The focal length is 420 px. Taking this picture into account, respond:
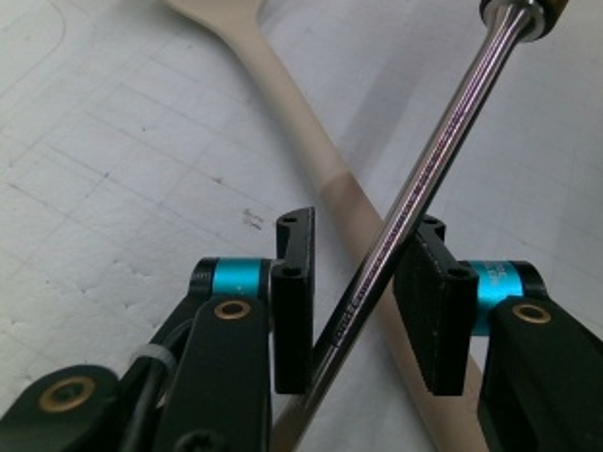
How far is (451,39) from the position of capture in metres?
0.22

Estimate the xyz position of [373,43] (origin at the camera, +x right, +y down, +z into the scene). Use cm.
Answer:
(3.7, -9.2, 21.0)

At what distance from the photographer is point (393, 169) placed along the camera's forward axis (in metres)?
0.17

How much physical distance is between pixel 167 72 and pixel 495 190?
150 millimetres

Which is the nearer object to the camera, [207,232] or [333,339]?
[333,339]

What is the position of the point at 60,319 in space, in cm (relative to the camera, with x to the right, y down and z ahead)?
(-7.4, 2.9, 13.0)

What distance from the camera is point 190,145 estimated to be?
6.55 inches

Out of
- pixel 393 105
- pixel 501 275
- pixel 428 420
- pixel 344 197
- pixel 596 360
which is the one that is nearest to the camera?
pixel 596 360

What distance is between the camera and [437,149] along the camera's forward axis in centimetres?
9.3

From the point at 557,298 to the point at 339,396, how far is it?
0.307 feet

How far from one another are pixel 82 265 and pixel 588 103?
0.24m

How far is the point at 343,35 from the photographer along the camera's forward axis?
0.687 feet

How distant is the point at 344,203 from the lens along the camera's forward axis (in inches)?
5.60

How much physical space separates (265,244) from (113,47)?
11.5 cm

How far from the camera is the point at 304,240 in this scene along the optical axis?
8.8cm

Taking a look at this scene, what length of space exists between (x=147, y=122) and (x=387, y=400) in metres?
0.14

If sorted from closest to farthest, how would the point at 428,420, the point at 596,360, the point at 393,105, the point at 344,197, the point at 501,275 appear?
the point at 596,360 < the point at 501,275 < the point at 428,420 < the point at 344,197 < the point at 393,105

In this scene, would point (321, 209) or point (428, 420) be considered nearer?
point (428, 420)

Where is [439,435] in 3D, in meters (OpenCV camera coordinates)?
(0.036, 0.055, 0.108)

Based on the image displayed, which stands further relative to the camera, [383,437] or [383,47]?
[383,47]

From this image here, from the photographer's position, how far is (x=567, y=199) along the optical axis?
179 mm

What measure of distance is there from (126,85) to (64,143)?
36mm

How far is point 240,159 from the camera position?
167 mm
